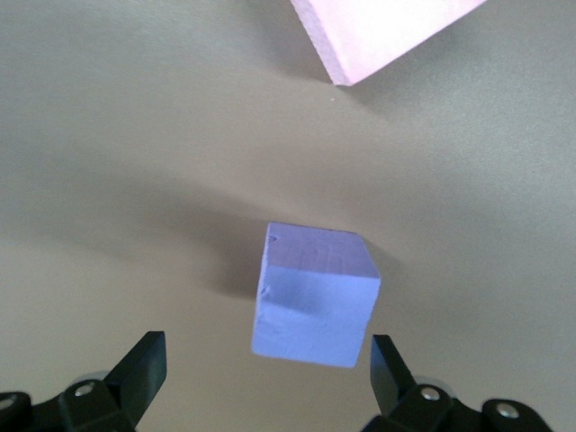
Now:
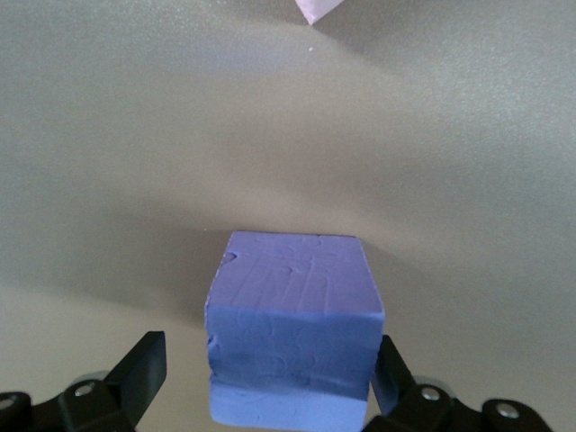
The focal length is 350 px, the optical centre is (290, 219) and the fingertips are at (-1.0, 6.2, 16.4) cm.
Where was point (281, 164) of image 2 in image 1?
[304, 176]
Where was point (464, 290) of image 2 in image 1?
[435, 278]
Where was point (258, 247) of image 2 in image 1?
[290, 234]
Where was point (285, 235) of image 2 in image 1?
[308, 228]
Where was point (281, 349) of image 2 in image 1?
[311, 299]
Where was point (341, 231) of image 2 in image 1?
[347, 229]
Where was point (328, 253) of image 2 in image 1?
[339, 242]
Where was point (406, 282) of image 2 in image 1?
[393, 269]
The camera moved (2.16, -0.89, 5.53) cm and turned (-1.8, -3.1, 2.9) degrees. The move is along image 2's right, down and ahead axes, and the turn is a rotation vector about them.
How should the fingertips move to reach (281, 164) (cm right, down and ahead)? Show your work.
In image 1: (304, 176)
Lens distortion: small
Corrected for the turn = (304, 176) rotated by (1.8, 3.1, -2.9) degrees = (321, 163)
Disparity in x = 321 - 281 = 40 px
Pixels from centre = 321 - 290 = 31 px
Depth = (focal length * move right - pixels from centre * move ahead) / disparity = (350 * 2.16 - 31 * 5.53) / 40 = (756 - 171.43) / 40 = 584.57 / 40 = 14.6 cm
Right of the camera = (x - centre x) * depth / focal length = (281 - 290) * 14.6 / 350 = -0.4 cm
Down from the camera = (y - centre y) * depth / focal length = (164 - 219) * 14.6 / 350 = -2.3 cm
Offset = (right, down, depth) - fingertips = (-0.4, -2.3, 14.6) - (-1.0, 6.2, 16.4) = (0.6, -8.5, -1.8) cm
Would closing now pinch that exact spot? no
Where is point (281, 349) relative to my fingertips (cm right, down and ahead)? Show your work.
In image 1: (311, 299)
Lens distortion: small
Corrected for the turn = (311, 299) rotated by (1.8, 3.1, -2.9) degrees = (334, 286)
Disparity in y = 286 - 349 = -63 px
Pixels from centre = 286 - 219 = 67 px
Depth = (focal length * move down - pixels from centre * move ahead) / disparity = (350 * (-0.89) - 67 * 5.53) / (-63) = (-311.5 - 370.51) / (-63) = -682.01 / (-63) = 10.8 cm
Right of the camera = (x - centre x) * depth / focal length = (281 - 290) * 10.8 / 350 = -0.3 cm
Down from the camera = (y - centre y) * depth / focal length = (349 - 219) * 10.8 / 350 = 4.0 cm
Offset = (right, down, depth) - fingertips = (-0.3, 4.0, 10.8) - (-1.0, 6.2, 16.4) = (0.7, -2.2, -5.6) cm
Would closing now pinch that exact spot? no
